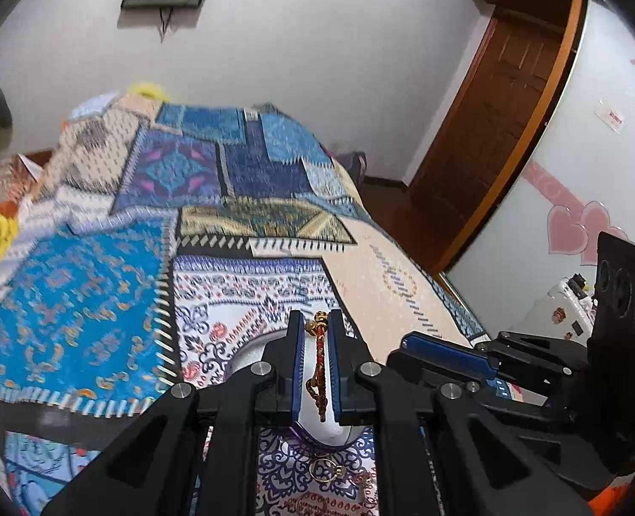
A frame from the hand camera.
How far back from the lens is the spot at pixel (499, 113)?
A. 0.284 meters B. 1.265 meters C. 0.600 meters
B
Which is the closer of the two, the spot at pixel (289, 140) or the spot at pixel (457, 427)?
A. the spot at pixel (457, 427) B. the spot at pixel (289, 140)
A
What is the depth value of the spot at pixel (407, 68)?
A. 1.339 meters B. 0.791 meters
A
Estimate how far from the lens the spot at pixel (240, 362) is.
A. 0.073 meters B. 0.155 meters
B
How far apart are the spot at pixel (407, 68) and the spot at pixel (240, 362) in real space, point to point?
A. 4.673 meters B. 2.983 meters C. 1.904 meters
C
Could you check which is nearer to the camera, the spot at pixel (409, 139) or the spot at pixel (356, 458)?
A. the spot at pixel (409, 139) B. the spot at pixel (356, 458)
B
The spot at pixel (356, 458) to the spot at pixel (499, 113), how far?
A. 2.010 meters B. 1.040 meters C. 3.885 meters D. 0.538 meters
A
